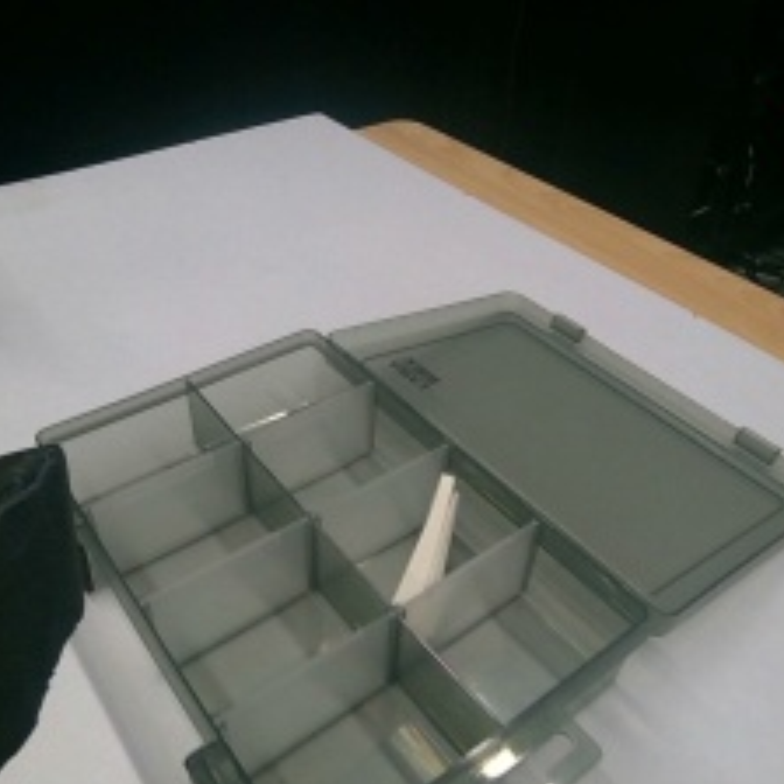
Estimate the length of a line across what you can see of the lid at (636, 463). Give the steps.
Physical size ≈ 19.5 cm
Edges: (443, 308), (751, 555)
Size in pixels = √((751 − 443)² + (555 − 308)²) = 395 px
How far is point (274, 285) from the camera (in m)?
0.46
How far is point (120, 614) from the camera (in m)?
0.28
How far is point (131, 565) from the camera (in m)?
0.29
